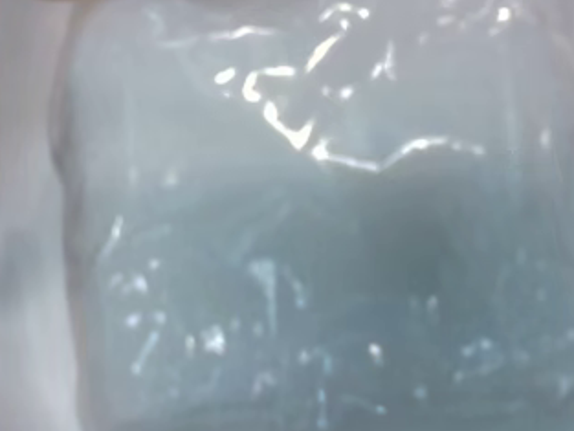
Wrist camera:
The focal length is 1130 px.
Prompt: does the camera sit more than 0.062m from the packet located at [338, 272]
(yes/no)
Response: yes

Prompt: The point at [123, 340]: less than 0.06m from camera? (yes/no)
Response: no

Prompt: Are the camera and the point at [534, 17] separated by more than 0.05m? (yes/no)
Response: yes

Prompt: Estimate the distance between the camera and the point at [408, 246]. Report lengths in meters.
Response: Its depth is about 0.101m.

